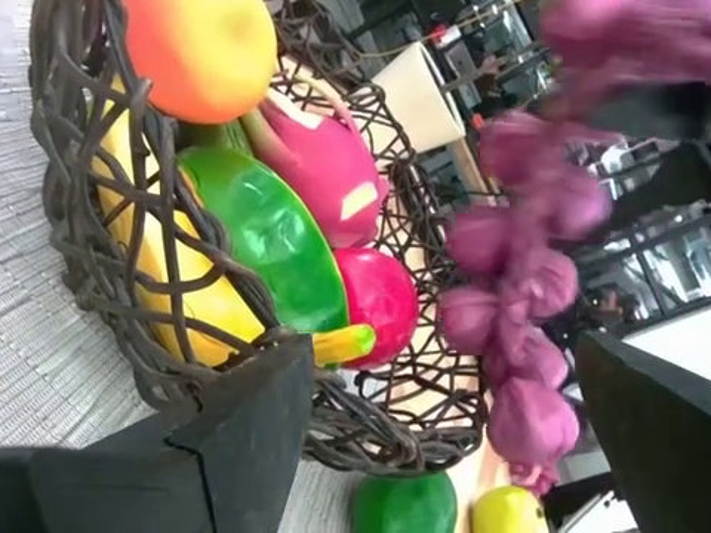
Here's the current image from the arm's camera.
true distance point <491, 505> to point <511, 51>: 4007 millimeters
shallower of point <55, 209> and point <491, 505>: point <55, 209>
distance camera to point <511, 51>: 3751 millimeters
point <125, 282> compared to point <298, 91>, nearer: point <125, 282>
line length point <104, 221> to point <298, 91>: 196 millimeters
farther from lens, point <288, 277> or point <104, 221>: point <288, 277>
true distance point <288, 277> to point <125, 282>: 87 millimeters
